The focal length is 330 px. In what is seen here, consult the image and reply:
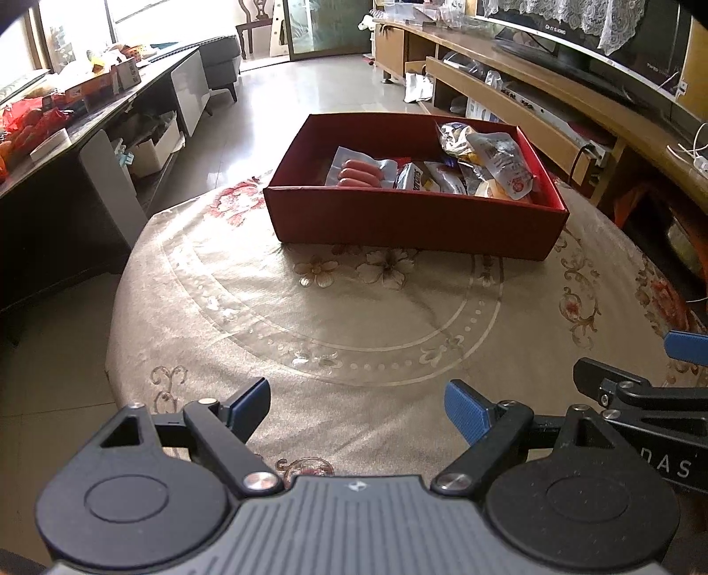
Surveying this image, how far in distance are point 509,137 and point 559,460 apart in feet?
1.199

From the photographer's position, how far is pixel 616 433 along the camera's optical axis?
0.067 meters

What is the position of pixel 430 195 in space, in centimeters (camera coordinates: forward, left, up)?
(26.3, -6.3, 9.4)

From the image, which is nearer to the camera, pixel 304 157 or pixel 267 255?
pixel 267 255

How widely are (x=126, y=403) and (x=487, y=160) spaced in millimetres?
425

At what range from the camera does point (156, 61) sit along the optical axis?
1.022m

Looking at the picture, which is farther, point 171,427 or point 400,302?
point 400,302

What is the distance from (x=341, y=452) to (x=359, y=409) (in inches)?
1.37

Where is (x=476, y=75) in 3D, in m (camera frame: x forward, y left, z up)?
(0.663, -0.314, 0.606)

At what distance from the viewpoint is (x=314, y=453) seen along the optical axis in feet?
0.708

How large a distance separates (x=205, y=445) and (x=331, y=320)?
20.8 centimetres

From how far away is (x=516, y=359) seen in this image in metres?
0.251

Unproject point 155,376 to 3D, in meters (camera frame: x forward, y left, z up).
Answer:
(0.252, 0.179, -0.062)

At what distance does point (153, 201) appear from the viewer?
0.678 metres

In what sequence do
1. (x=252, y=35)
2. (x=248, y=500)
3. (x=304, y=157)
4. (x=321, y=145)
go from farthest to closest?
(x=252, y=35) > (x=321, y=145) > (x=304, y=157) > (x=248, y=500)

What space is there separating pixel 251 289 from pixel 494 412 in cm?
25.6

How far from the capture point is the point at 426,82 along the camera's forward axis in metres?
0.961

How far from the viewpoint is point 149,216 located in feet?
2.128

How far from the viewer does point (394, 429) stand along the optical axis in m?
0.224

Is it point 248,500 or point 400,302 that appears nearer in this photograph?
point 248,500

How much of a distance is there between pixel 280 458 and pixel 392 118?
1.304ft

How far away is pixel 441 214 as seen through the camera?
27.8cm

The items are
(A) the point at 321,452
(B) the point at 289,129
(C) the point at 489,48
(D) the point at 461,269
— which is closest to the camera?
(A) the point at 321,452
